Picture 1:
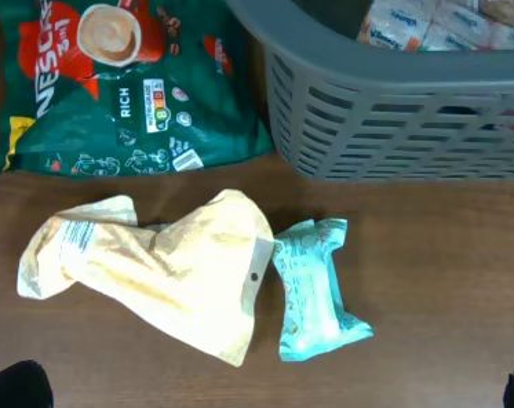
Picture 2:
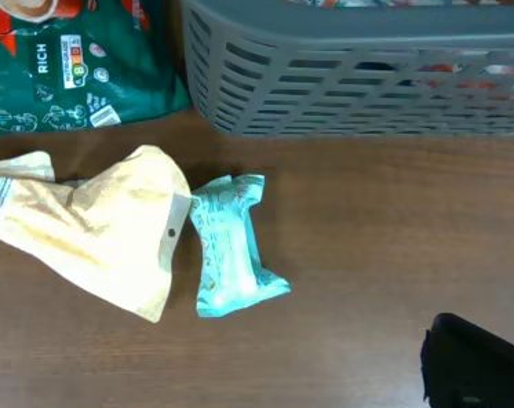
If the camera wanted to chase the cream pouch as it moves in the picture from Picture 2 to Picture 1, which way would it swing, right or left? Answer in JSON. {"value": "right"}
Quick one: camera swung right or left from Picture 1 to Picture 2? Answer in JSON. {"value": "right"}
